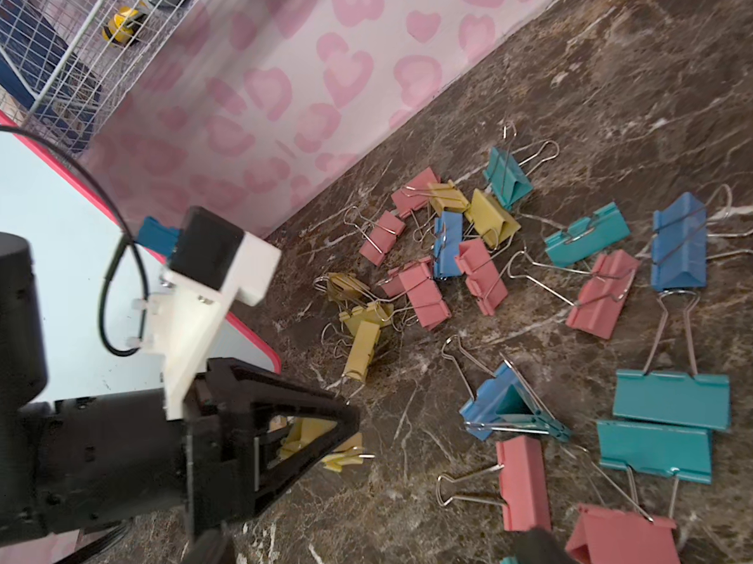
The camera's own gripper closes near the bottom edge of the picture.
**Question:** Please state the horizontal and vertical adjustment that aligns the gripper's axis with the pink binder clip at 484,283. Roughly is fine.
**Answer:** Right 9 cm, down 4 cm

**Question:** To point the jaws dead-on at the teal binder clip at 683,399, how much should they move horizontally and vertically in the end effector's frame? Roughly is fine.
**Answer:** Right 17 cm, down 5 cm

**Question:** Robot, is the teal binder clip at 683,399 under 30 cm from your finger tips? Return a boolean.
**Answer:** True

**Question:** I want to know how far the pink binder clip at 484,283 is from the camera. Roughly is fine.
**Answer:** 32 cm

